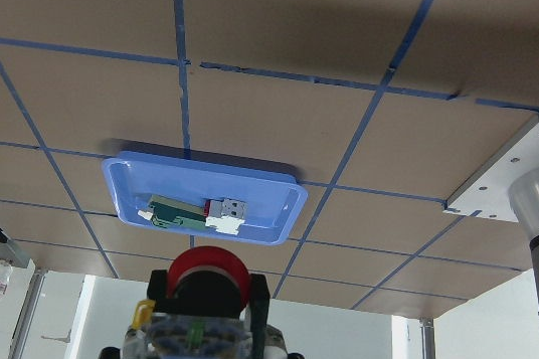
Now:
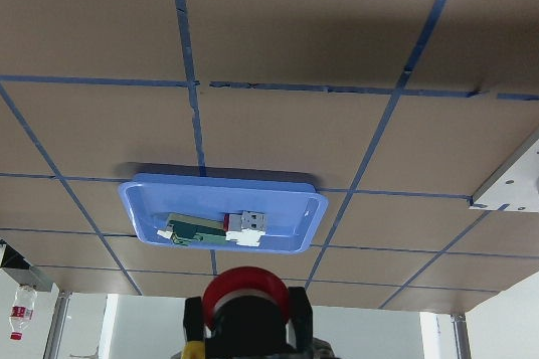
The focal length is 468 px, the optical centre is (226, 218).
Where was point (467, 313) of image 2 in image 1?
[435, 319]
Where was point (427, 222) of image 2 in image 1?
[403, 223]
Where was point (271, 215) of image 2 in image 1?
[251, 204]
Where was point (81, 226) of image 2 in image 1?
[63, 202]
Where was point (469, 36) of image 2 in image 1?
[452, 38]
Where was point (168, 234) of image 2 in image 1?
[148, 215]
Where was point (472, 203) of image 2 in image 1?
[446, 207]
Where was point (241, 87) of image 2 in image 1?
[231, 71]
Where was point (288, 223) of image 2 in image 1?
[267, 214]
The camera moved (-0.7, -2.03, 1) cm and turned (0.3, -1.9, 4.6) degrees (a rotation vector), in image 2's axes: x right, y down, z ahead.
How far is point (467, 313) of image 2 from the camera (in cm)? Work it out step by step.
In image 1: (435, 319)
Lens distortion: small
Without the rotation = (435, 319) rotated by (-0.3, 1.9, -4.6) degrees = (462, 305)
Disparity in y = 305 - 313 = -8 px, too small to triangulate
Estimated depth ≈ 137.6 cm
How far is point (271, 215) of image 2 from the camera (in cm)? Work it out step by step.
In image 1: (251, 204)
Lens distortion: small
Without the rotation = (251, 204) rotated by (-0.3, 1.9, -4.6) degrees = (265, 204)
Disparity in y = 204 - 215 = -11 px
Pixels from centre = 204 - 218 = -14 px
Depth = (focal length · move down - pixels from centre · move ahead) / disparity = (468 · (-2.03) - (-14) · 1) / (-11) = (-950.04 - (-14)) / (-11) = -936.04 / (-11) = 85.1 cm
